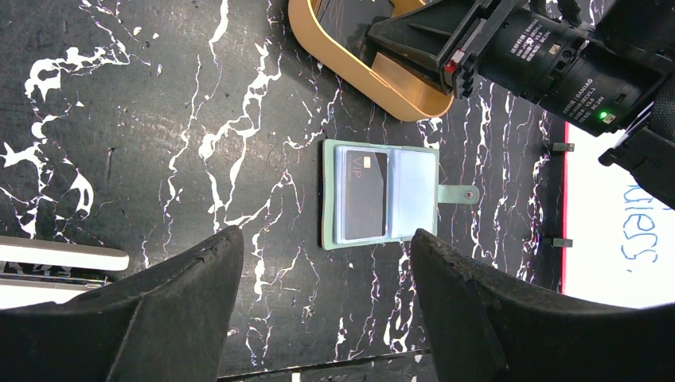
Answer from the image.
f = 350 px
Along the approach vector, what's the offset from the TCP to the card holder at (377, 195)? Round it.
6 inches more.

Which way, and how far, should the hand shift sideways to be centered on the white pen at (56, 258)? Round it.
Just about 6 inches to the left.

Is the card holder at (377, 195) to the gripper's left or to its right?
Pretty sure it's right.

